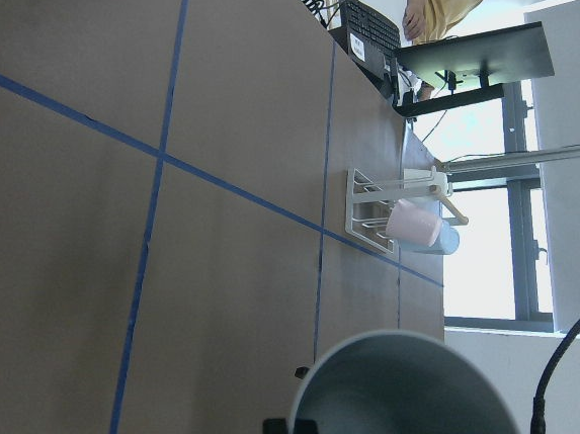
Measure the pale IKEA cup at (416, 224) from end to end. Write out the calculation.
Physical size ≈ 9.3 cm
Edge pixels: (389, 215), (439, 232)
Size in the image = √((439 - 389)² + (232 - 215)²) = 53 px
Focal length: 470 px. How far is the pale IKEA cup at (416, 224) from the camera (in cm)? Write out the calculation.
Distance from the camera = focal length × physical size / size in the image = 470 × 9.3 / 53 = 82.5 cm
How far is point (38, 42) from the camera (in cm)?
42.8
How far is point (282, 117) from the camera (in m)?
0.766
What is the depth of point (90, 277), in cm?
44.8
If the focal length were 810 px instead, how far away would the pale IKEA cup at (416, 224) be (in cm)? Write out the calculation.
Distance from the camera = focal length × physical size / size in the image = 810 × 9.3 / 53 = 142.1 cm
